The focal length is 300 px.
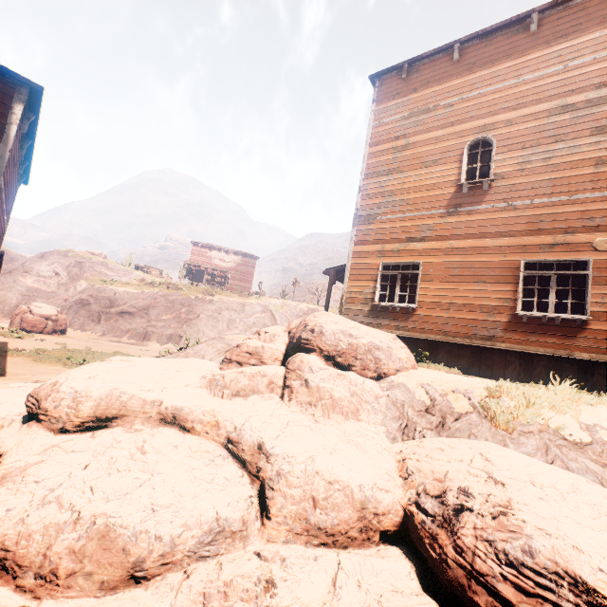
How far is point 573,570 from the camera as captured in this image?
1.83m

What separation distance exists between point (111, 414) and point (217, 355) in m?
4.32

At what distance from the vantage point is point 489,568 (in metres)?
2.07

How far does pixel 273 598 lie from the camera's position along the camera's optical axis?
2189 mm

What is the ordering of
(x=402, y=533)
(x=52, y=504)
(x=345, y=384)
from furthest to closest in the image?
(x=345, y=384) > (x=402, y=533) > (x=52, y=504)

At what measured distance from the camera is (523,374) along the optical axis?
7824mm

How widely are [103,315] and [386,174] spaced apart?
87.7 ft

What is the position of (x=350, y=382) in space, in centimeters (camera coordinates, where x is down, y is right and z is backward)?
(120, 71, -462)

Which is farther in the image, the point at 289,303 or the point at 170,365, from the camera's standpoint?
the point at 289,303

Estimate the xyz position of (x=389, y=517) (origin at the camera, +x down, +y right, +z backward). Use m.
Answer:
(2.06, 0.83, -2.92)

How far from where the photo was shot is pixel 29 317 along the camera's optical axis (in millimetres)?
20531

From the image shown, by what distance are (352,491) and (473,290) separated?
25.2 feet

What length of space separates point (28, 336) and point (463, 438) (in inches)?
919

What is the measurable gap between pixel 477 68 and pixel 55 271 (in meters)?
36.9

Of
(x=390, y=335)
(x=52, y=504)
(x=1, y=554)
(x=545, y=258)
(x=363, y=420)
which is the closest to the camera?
(x=1, y=554)

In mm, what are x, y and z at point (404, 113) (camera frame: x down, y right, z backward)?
(-7049, 3744, -11250)

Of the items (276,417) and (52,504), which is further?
(276,417)

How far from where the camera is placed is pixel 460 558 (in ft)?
7.34

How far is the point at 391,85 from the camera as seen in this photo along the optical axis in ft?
38.9

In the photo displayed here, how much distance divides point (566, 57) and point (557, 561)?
1236 cm

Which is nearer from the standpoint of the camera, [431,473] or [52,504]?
[52,504]

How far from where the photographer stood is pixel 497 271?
8516mm

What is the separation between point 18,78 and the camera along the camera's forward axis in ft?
21.5
